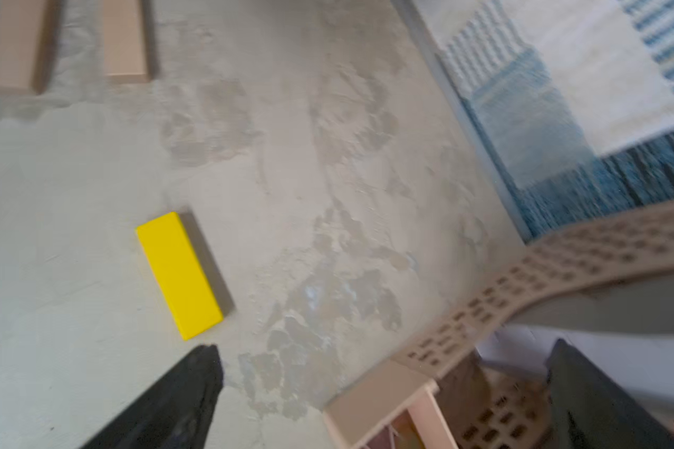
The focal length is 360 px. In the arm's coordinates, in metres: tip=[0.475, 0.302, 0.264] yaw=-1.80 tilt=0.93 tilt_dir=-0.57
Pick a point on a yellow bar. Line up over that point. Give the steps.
Yellow bar: at (163, 237)
Spot straight below the gripper: (267, 343)
Offset right in the picture ≈ -0.090 m
Offset up in the picture ≈ 0.072 m
Picture right, in the arm's axes = (cos(yaw), sin(yaw)) = (cos(-1.80), sin(-1.80)) = (-0.227, -0.974)
Picture up, in the arm's axes = (-sin(yaw), cos(yaw)) = (0.974, -0.227)
Move = offset right × picture right + offset up × picture up = -0.090 × (-0.227, -0.974) + 0.072 × (0.974, -0.227) = (0.091, 0.071) m
New position = tip + move = (0.475, 0.302) + (0.091, 0.071) = (0.566, 0.373) m
Length of the move = √(0.091² + 0.071²) = 0.115 m
Lined up before the move (within 0.02 m)? 0.115 ≥ 0.02, so no
